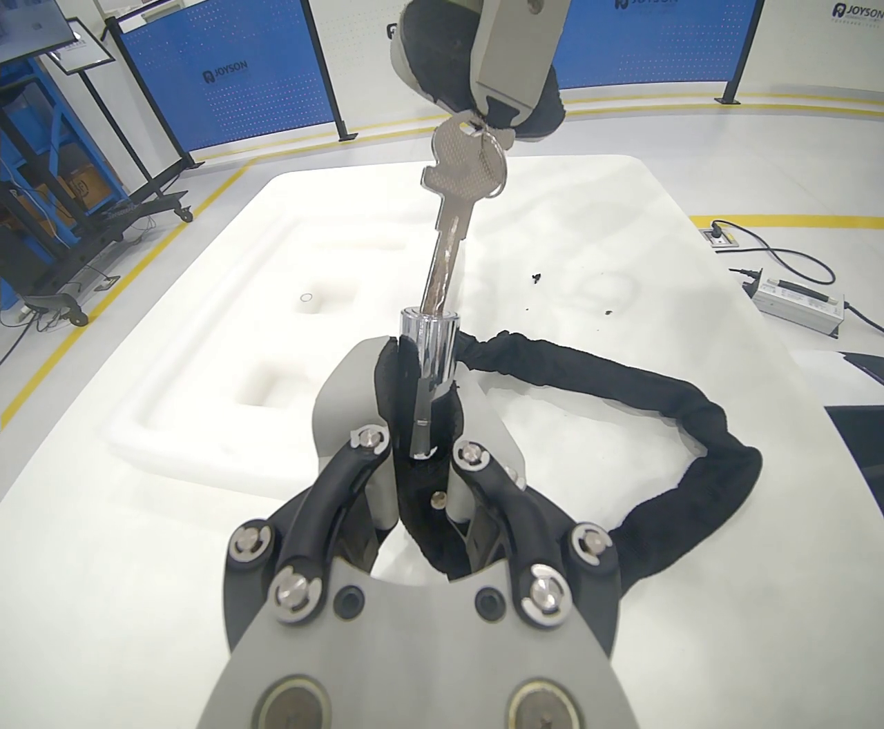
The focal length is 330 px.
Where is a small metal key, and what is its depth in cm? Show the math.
Location: (467, 173)
Endpoints: (428, 314), (475, 133)
Size in the image = √((475 - 428)² + (314 - 133)²) = 187 px
Actual size ≈ 5.7 cm
Distance = focal length × actual size / size in the image = 330 × 5.7 / 187 = 10.1 cm
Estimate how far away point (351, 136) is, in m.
2.65
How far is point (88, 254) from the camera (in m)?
1.72
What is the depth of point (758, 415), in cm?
20.7
